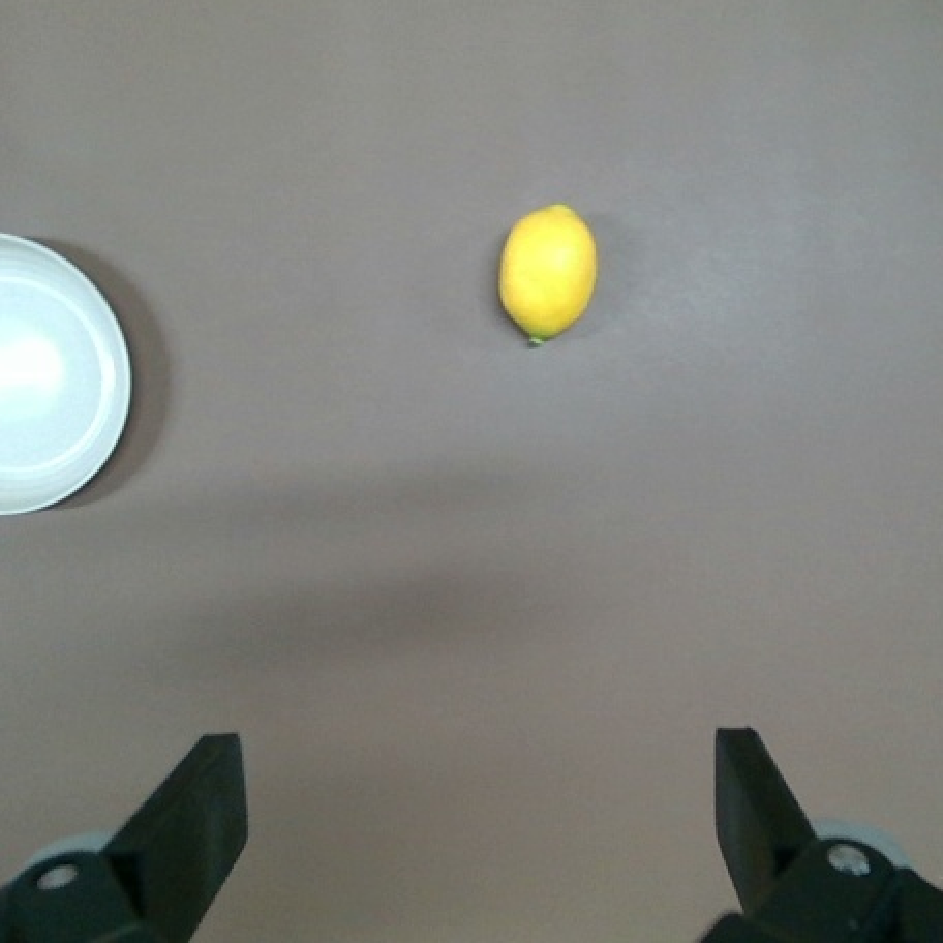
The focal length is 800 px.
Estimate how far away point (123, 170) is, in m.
0.56
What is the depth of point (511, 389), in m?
0.58
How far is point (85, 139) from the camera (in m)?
0.56
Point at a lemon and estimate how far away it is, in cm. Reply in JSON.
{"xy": [551, 255], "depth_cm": 51.9}
